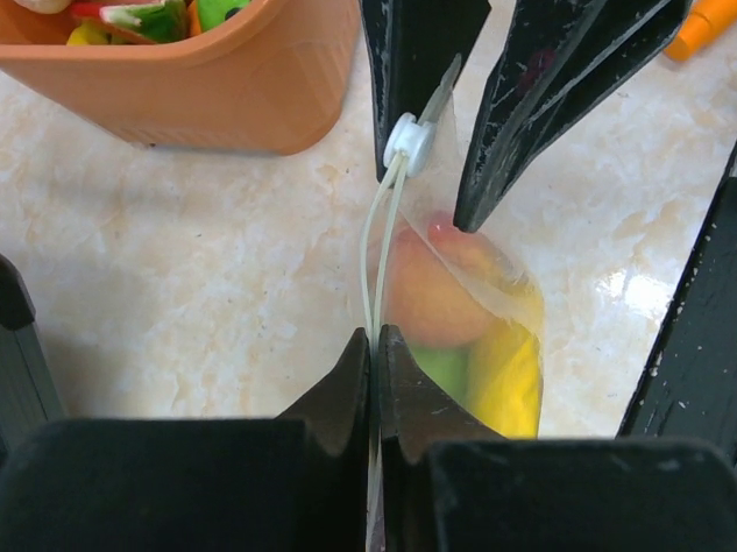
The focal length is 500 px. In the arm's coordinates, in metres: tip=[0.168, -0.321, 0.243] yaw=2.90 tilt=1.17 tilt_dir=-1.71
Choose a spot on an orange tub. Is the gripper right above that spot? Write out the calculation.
Orange tub: at (238, 89)
Going straight down, the gripper lands at: (449, 386)
Offset right in the picture ≈ -0.116 m
Offset up in the picture ≈ 0.178 m
Picture right, in the arm's axes = (cos(yaw), sin(yaw)) = (cos(2.90), sin(2.90)) = (-0.971, 0.239)
Picture up, in the arm's axes = (-sin(yaw), cos(yaw)) = (-0.239, -0.971)
Move = offset right * picture right + offset up * picture up = -0.116 * (-0.971, 0.239) + 0.178 * (-0.239, -0.971) = (0.070, -0.201) m
Target = tip + move = (0.168, -0.321) + (0.070, -0.201) = (0.238, -0.522) m
Distance to move = sqrt(0.070^2 + (-0.201)^2) = 0.213 m
Lined up (within 0.02 m)? 0.213 >= 0.02, so no
